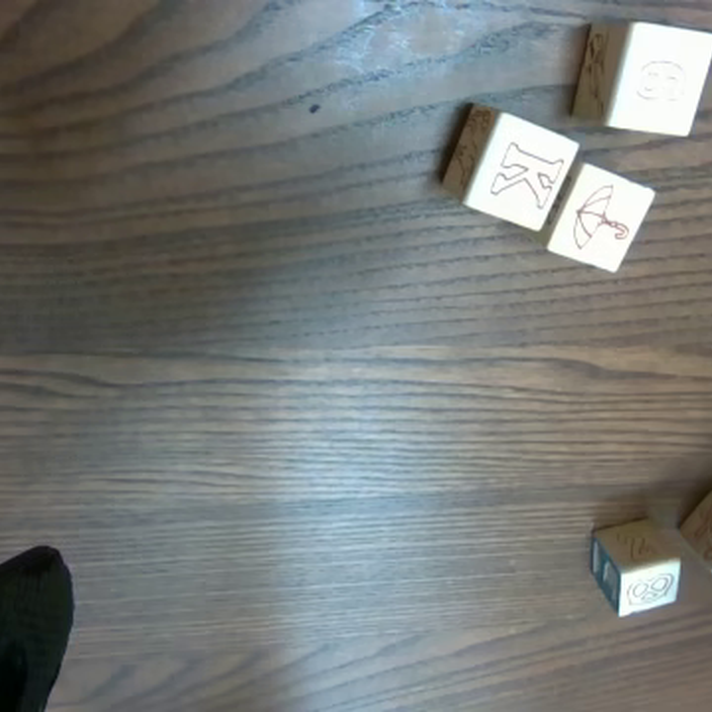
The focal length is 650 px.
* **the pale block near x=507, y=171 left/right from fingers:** Right by 1.3 in.
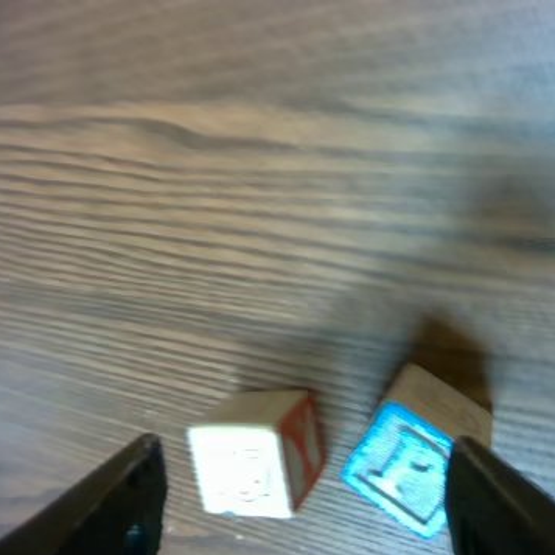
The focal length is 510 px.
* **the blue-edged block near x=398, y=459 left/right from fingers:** Right by 1.0 in.
